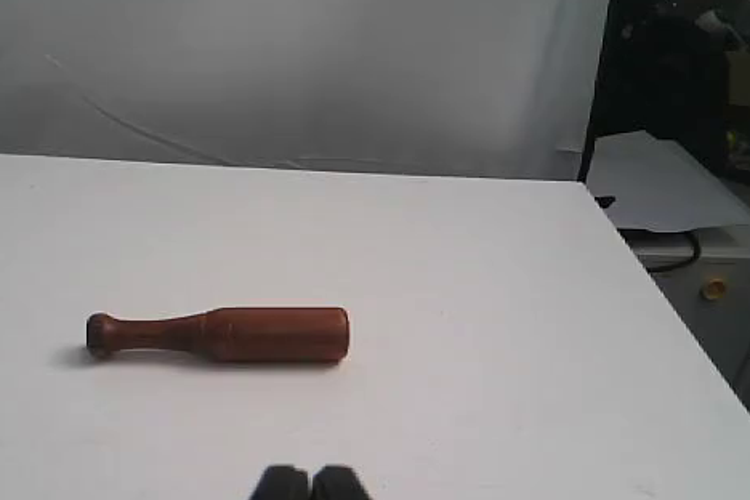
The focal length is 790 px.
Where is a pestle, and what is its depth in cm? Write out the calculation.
Pixel: (220, 334)
Edge pixels: (87, 335), (348, 335)
Apparent size = 348 - 87 = 261 px
Physical size: about 14.7 cm
Distance from the camera = focal length * physical size / apparent size = 790 * 14.7 / 261 = 44.5 cm
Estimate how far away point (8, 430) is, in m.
0.397
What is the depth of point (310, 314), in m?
0.453
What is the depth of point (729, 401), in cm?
45.6
